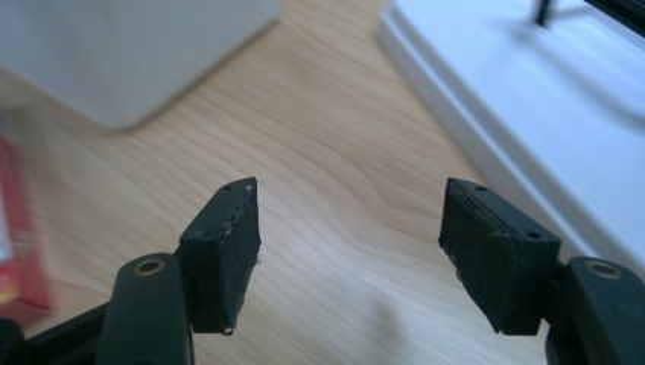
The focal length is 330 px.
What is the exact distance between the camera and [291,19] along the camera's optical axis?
0.26 meters

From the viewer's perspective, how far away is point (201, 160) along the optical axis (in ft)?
0.60

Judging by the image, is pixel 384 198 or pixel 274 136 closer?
pixel 384 198

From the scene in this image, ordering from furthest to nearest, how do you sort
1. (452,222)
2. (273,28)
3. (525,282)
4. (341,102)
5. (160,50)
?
(273,28), (341,102), (160,50), (452,222), (525,282)

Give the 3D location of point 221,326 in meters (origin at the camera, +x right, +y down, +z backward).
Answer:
(-0.021, 0.030, -0.069)

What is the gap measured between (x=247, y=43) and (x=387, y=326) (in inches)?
8.22

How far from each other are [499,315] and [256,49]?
0.23 meters

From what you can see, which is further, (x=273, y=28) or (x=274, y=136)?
(x=273, y=28)

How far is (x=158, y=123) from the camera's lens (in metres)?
0.20

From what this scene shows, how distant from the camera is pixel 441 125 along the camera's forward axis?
0.20 metres

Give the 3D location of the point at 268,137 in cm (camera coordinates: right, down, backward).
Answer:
(-3.1, -2.6, -19.2)

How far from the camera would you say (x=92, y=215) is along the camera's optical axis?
162 mm

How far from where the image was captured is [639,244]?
13.0cm

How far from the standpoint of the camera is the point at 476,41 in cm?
20.5

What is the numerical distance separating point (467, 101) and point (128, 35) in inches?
6.88

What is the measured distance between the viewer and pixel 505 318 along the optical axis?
0.07m

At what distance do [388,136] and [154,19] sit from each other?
5.36 inches
